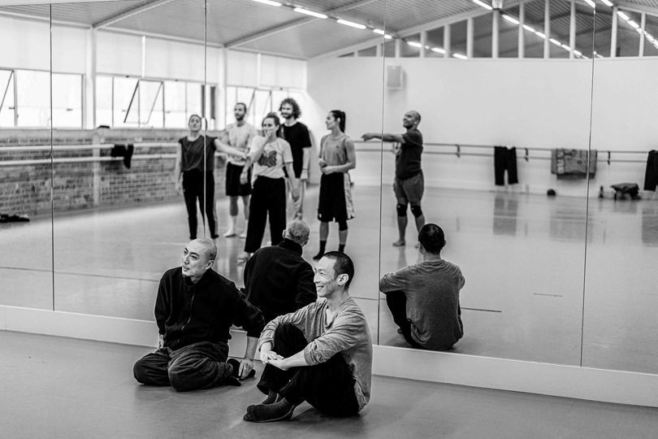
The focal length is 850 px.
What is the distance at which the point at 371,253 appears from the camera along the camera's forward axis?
5.93 metres

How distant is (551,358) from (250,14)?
317 cm

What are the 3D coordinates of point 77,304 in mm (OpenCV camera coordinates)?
(-1936, 654, 6578)

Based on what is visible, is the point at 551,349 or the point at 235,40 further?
the point at 235,40

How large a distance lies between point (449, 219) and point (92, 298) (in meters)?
3.03

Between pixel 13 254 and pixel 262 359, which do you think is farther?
pixel 13 254

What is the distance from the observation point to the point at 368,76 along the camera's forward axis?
5.61m

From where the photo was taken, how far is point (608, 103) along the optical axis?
200 inches

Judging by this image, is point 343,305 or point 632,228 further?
point 632,228

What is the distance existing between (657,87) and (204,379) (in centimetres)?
303

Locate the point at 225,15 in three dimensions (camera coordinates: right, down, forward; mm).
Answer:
(-757, -1493, 6242)

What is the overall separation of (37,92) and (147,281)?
1827 mm

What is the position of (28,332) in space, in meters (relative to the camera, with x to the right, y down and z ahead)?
(-2.13, 0.80, 6.07)

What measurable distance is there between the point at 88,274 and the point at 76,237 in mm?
559

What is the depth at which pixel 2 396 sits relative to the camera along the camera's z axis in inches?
179

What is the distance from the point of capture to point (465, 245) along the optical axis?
18.2ft

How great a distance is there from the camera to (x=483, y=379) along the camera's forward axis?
491 centimetres

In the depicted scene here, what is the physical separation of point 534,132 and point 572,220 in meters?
0.59

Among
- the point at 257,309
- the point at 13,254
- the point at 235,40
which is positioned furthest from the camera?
the point at 13,254

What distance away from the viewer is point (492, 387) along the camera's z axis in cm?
489

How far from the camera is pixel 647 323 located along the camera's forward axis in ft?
17.3

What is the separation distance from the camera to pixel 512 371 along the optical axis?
15.9ft

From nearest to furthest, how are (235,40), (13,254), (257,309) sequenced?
(257,309)
(235,40)
(13,254)
